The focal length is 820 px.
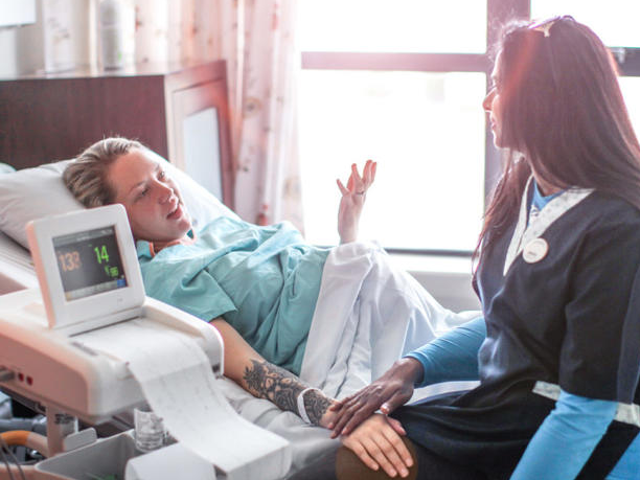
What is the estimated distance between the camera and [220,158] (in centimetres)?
300

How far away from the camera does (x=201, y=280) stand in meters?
1.74

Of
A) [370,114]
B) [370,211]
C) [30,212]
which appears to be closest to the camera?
[30,212]

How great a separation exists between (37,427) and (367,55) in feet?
5.78

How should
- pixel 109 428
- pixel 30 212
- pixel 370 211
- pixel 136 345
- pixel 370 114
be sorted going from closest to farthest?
1. pixel 136 345
2. pixel 109 428
3. pixel 30 212
4. pixel 370 211
5. pixel 370 114

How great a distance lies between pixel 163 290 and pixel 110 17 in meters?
1.30

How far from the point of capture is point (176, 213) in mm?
1895

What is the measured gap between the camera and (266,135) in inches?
119

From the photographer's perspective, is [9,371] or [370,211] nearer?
[9,371]

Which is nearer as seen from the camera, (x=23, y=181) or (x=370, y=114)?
(x=23, y=181)

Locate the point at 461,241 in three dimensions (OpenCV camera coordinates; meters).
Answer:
(0.79, 0.01, 4.55)

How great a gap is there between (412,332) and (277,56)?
149 cm

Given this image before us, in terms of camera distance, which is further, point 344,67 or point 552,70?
point 344,67

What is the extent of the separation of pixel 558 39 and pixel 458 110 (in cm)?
511

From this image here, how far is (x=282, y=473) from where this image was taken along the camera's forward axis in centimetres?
107

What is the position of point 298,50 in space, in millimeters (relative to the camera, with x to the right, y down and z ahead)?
(-77, -681, 2948)

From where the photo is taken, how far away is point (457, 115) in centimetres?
618

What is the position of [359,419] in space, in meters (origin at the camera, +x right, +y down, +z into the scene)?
(0.07, 0.31, 1.40)

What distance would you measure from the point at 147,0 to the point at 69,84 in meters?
0.59

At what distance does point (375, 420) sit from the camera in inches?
54.4

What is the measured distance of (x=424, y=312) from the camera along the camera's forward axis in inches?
71.7

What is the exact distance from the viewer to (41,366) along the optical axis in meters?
1.08

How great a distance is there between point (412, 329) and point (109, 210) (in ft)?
2.75
